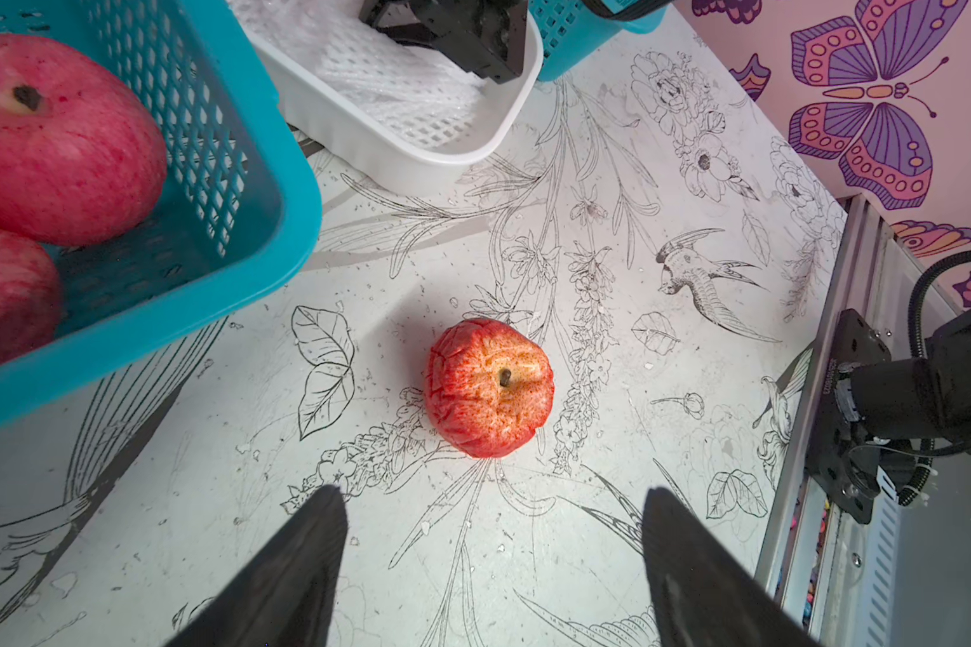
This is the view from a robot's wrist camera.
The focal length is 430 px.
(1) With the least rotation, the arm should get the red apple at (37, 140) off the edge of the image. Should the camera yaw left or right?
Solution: right
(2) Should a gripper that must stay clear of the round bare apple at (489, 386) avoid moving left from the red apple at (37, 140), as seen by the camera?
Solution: no
